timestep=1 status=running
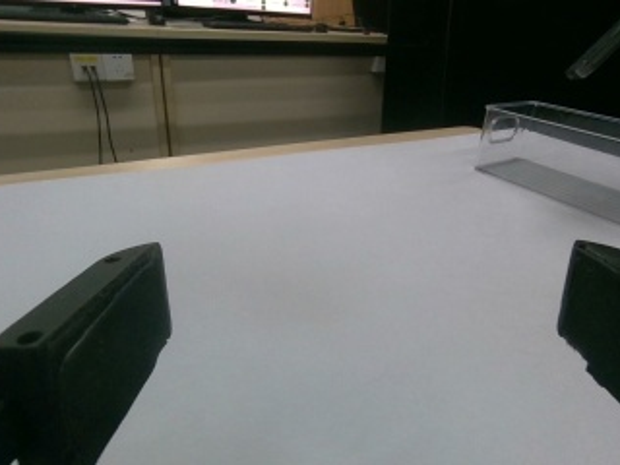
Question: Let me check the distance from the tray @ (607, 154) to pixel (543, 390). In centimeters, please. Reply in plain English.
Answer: Close to 26.9 cm.

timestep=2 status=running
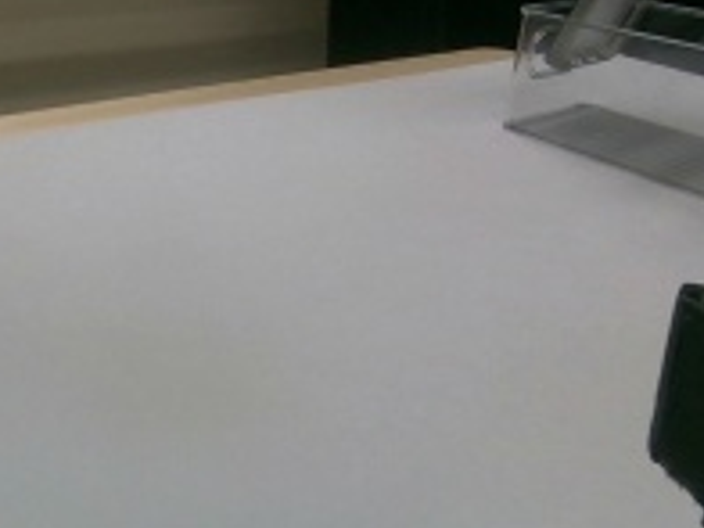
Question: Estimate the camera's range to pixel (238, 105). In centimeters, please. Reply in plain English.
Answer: Approximately 49.4 cm.

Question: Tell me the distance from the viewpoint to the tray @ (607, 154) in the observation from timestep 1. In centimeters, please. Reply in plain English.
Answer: 36.6 cm, roughly.

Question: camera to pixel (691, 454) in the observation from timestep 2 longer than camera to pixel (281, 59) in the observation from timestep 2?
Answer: No.

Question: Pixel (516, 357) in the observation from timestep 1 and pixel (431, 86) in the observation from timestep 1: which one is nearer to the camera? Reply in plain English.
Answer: Closer: pixel (516, 357) in the observation from timestep 1

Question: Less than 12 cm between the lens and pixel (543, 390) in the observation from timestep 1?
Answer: No.

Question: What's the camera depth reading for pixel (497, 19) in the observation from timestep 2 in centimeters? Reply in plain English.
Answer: Roughly 150.6 cm.

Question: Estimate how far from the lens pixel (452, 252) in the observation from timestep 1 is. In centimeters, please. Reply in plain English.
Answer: Maybe 31.4 cm.

